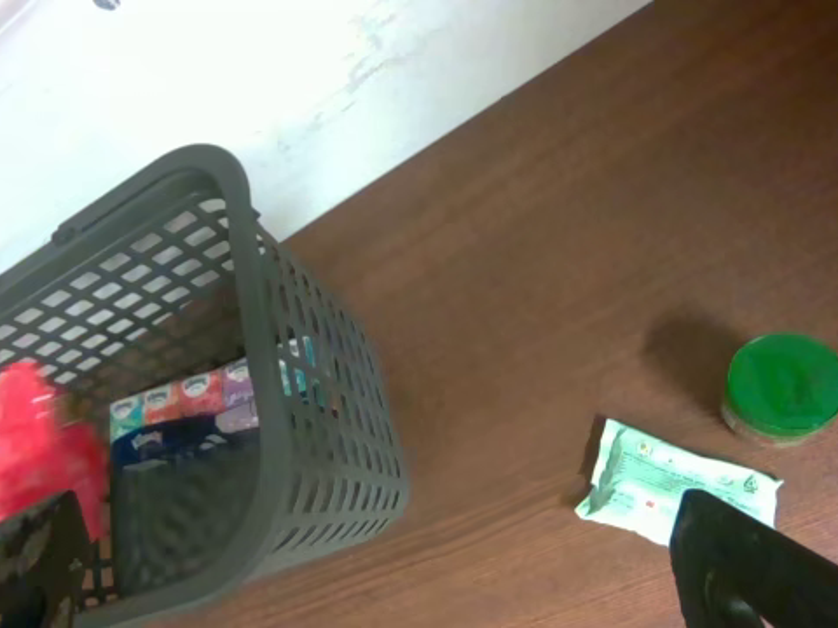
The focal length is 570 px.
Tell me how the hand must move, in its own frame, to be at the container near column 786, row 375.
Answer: 0.261 metres to the right, 0.119 metres down, 0.247 metres forward.
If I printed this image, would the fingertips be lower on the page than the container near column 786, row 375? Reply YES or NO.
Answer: YES.
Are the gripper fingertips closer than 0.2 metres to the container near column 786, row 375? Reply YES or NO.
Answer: NO.
